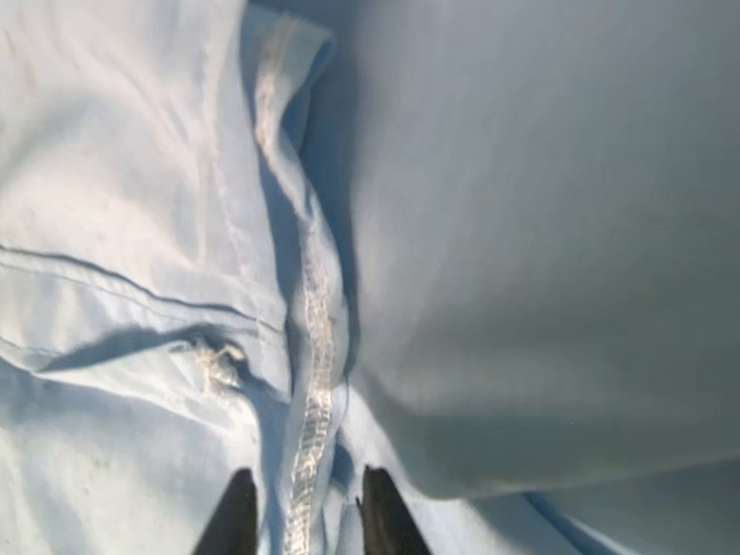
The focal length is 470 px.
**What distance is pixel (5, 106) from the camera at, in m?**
0.128 m.

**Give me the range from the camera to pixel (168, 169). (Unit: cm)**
10.5 cm.

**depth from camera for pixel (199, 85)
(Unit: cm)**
9.3 cm.

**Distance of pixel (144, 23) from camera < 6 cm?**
No.

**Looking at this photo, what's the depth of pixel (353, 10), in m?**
0.083 m.

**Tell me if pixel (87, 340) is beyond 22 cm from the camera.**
No.

